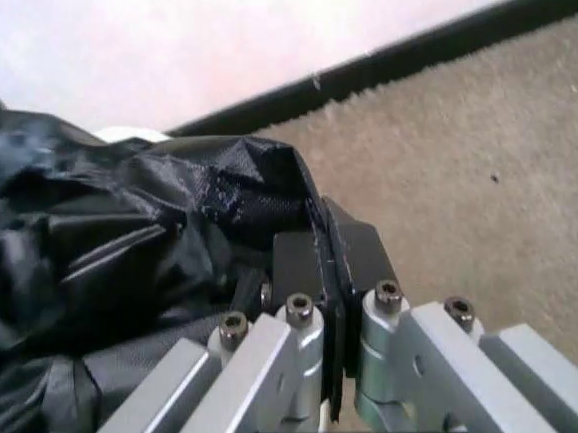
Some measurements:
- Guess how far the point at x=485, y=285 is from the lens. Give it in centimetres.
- Roughly 37.7 centimetres.
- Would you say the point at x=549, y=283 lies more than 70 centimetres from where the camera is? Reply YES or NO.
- NO
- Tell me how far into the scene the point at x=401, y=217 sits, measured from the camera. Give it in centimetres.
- Roughly 43.6 centimetres.
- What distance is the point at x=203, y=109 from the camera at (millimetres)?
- It's roughly 517 millimetres from the lens.
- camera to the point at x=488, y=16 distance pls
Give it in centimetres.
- I'd estimate 44.5 centimetres.
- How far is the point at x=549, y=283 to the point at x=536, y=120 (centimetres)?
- Around 16.6 centimetres.
